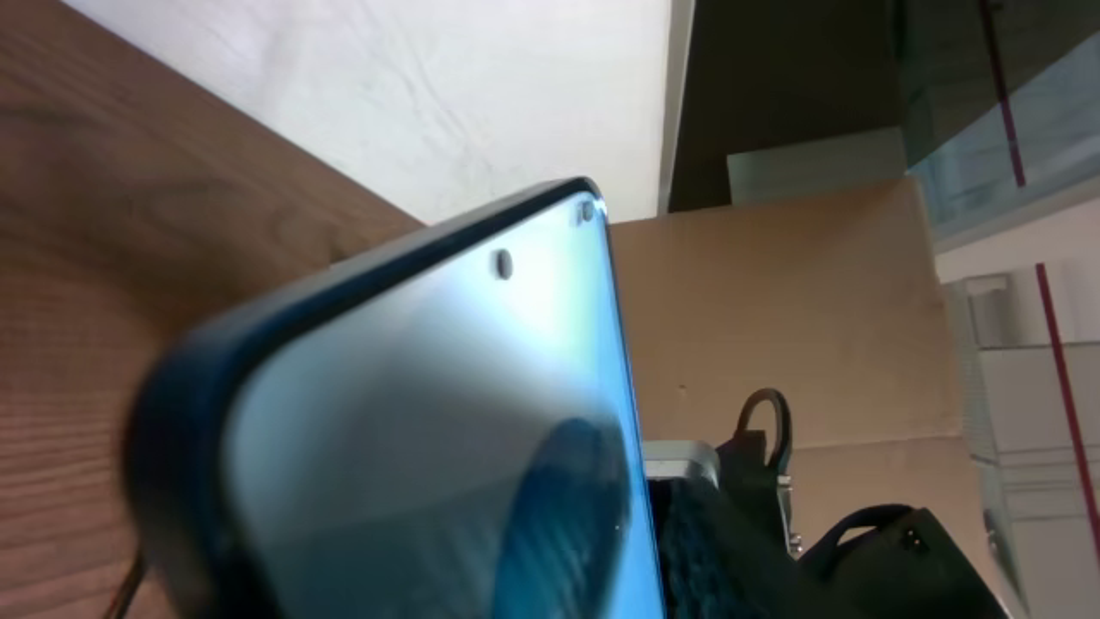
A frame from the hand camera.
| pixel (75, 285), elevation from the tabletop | 0.0 cm |
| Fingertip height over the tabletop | 28.2 cm |
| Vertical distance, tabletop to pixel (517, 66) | 23.3 cm |
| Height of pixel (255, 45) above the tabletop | 6.7 cm |
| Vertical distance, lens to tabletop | 30.1 cm |
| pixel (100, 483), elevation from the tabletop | 0.0 cm |
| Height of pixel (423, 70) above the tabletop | 16.1 cm |
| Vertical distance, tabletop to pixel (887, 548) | 38.4 cm |
